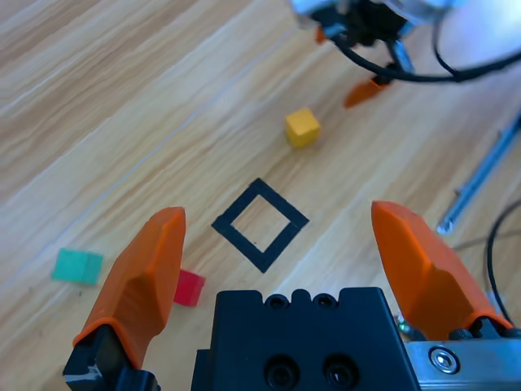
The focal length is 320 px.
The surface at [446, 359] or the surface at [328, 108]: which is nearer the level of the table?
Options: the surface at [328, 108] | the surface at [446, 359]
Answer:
the surface at [328, 108]
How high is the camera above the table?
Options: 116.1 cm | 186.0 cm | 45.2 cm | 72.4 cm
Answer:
45.2 cm
